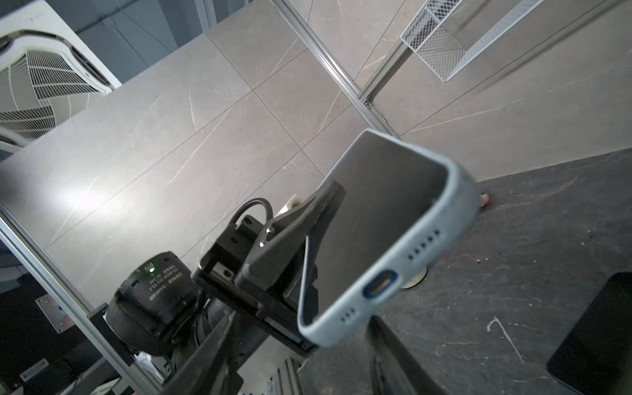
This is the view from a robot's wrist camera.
Q1. From the tips of the fingers, how far is it to the phone at pixel (398, 181), in centimetres?
A1. ~6.8 centimetres

